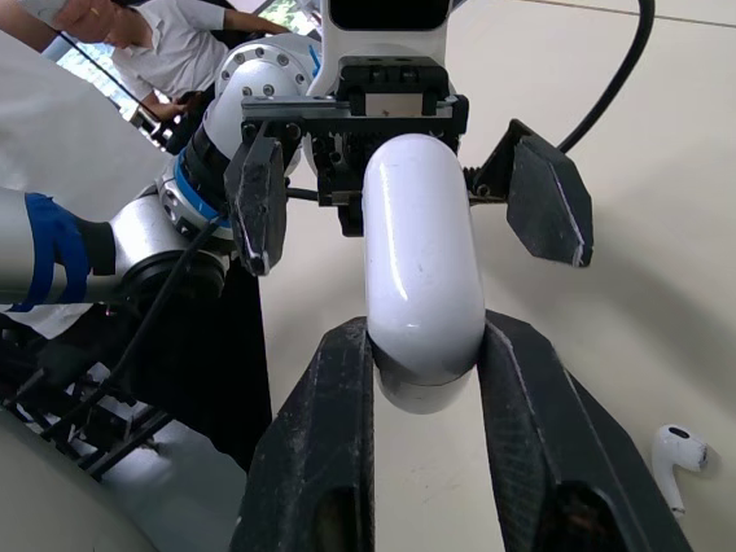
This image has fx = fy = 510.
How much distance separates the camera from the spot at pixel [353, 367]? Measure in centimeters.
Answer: 7.4 centimeters
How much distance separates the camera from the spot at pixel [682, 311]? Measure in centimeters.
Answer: 21.4 centimeters
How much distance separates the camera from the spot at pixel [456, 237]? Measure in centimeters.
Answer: 9.3 centimeters
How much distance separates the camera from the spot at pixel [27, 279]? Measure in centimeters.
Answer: 29.8 centimeters
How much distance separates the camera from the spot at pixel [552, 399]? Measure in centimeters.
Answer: 6.6 centimeters
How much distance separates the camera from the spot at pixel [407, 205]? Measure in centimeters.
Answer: 9.8 centimeters
